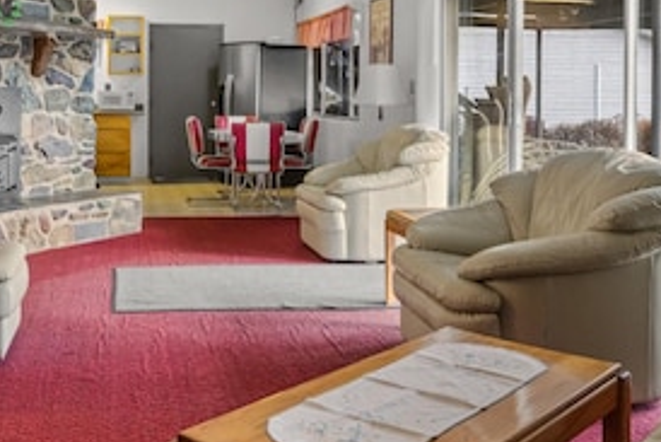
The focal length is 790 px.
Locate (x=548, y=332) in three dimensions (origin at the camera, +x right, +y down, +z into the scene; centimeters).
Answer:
(73, 36, 295)

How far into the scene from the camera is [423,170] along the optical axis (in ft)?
18.7

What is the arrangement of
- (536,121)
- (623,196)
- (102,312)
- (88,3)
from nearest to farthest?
(623,196) → (102,312) → (536,121) → (88,3)

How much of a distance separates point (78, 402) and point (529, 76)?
3.44 meters

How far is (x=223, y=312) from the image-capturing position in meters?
4.14

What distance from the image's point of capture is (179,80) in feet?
31.0

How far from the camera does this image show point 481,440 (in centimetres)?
177

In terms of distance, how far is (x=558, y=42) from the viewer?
478cm

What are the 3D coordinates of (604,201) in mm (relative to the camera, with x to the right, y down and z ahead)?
(1041, -95, 3283)

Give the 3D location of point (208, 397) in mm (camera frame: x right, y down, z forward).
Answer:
(-466, 645, 3016)

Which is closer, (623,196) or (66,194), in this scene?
(623,196)

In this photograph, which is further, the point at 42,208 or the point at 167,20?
the point at 167,20

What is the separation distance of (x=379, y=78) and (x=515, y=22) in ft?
4.59

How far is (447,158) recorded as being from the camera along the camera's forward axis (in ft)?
19.2

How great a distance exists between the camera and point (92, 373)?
10.4ft

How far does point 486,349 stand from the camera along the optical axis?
2391 mm

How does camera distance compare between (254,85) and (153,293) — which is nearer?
(153,293)

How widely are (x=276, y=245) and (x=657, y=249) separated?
3304mm

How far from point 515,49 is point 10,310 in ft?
11.4

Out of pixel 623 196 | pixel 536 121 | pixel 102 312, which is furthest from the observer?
pixel 536 121

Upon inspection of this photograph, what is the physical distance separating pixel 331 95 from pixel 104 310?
526cm

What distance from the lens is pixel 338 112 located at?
28.6 feet

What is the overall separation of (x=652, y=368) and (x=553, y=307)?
501mm
